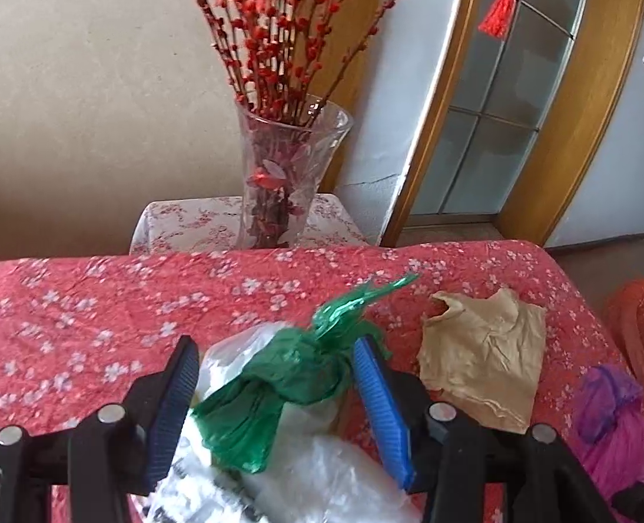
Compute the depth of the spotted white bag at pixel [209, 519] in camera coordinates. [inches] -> 3.9 in
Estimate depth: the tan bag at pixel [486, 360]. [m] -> 0.218 m
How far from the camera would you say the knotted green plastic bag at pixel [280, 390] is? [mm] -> 128 mm
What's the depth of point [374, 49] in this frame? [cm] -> 66.5 cm
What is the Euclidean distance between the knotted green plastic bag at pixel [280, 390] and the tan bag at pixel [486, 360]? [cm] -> 15.5 cm
